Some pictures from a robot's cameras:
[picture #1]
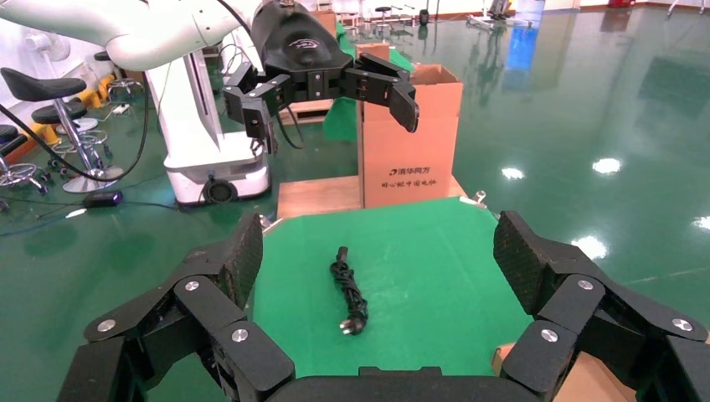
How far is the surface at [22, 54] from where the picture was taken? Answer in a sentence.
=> The distance between the lens and the surface at [22, 54] is 2.65 metres.
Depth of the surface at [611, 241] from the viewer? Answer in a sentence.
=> Looking through the camera, the surface at [611, 241] is about 1.51 metres away.
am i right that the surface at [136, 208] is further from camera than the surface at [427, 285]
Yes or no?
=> yes
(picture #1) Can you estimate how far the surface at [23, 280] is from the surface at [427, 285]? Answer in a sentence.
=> The Euclidean distance from the surface at [427, 285] to the surface at [23, 280] measures 1.89 metres.
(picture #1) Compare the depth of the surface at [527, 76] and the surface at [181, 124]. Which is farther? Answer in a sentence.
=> Given the surface at [527, 76] and the surface at [181, 124], the farther one from the lens is the surface at [527, 76].
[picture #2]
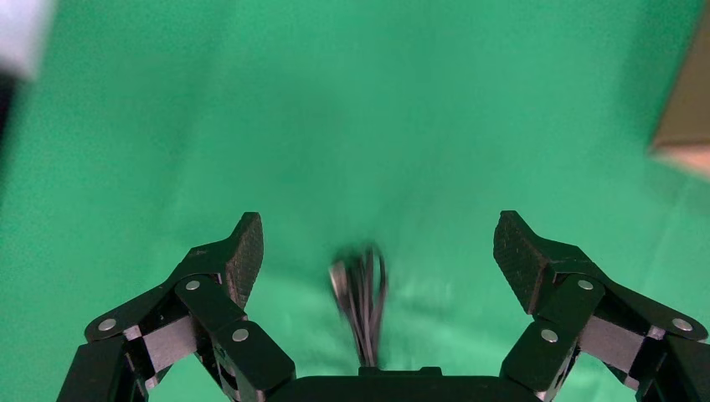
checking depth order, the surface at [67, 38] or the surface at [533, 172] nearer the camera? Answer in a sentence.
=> Measured from the camera, the closer of the surface at [67, 38] and the surface at [533, 172] is the surface at [67, 38].
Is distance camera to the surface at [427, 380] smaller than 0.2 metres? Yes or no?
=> yes
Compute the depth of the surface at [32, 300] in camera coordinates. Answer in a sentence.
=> In this image, the depth of the surface at [32, 300] is roughly 0.21 metres.
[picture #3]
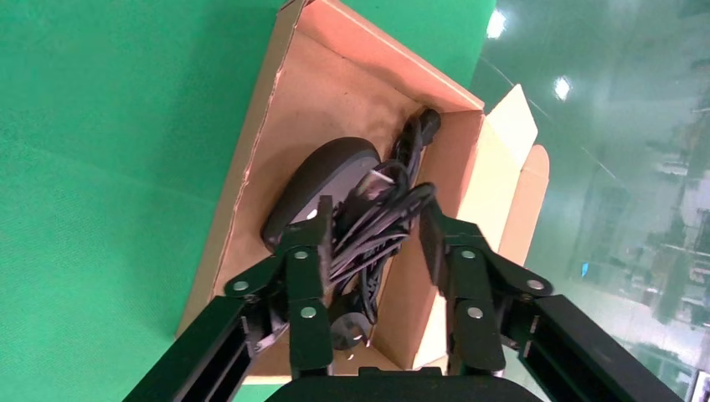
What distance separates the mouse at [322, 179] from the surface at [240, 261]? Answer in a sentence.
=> From the mouse at [322, 179] to the surface at [240, 261] it is 0.08 metres.
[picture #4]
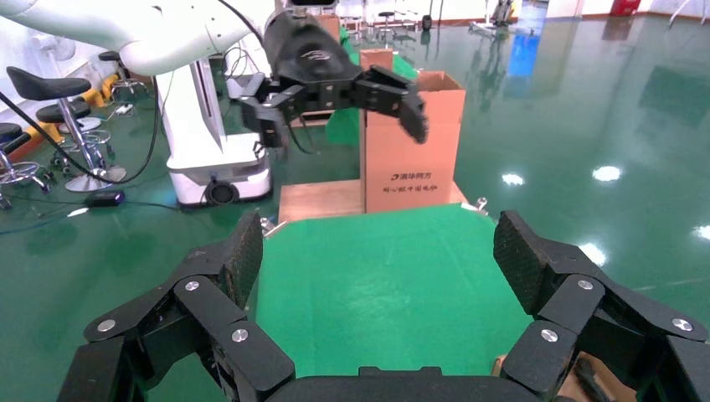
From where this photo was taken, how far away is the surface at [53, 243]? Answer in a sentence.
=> The surface at [53, 243] lies at roughly 1.85 metres from the camera.
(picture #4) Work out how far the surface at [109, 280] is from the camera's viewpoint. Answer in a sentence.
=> Measured from the camera, the surface at [109, 280] is 1.64 metres away.
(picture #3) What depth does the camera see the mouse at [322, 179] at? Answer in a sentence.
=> The z-distance from the camera to the mouse at [322, 179] is 0.24 metres.
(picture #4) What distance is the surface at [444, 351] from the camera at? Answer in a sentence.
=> Seen from the camera, the surface at [444, 351] lies at a depth of 0.63 metres.
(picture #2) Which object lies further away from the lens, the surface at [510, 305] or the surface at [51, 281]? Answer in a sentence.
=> Between the surface at [510, 305] and the surface at [51, 281], the greater distance from the camera belongs to the surface at [510, 305].
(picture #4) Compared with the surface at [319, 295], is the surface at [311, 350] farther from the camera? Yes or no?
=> no
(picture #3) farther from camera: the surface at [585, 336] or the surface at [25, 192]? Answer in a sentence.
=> Of the pair the surface at [585, 336] and the surface at [25, 192], the one farther out is the surface at [25, 192].
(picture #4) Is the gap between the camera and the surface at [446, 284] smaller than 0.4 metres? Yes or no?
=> no
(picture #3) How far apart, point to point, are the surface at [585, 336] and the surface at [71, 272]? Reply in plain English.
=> Straight-line distance, the surface at [585, 336] to the surface at [71, 272]: 0.23 metres.
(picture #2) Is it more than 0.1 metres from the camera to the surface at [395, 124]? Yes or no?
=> yes
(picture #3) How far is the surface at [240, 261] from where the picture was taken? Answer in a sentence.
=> Judging by eye, the surface at [240, 261] is 0.24 metres from the camera.
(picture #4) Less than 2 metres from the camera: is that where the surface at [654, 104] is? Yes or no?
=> no
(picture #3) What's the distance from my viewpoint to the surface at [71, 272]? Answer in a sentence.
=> The depth of the surface at [71, 272] is 0.19 metres.
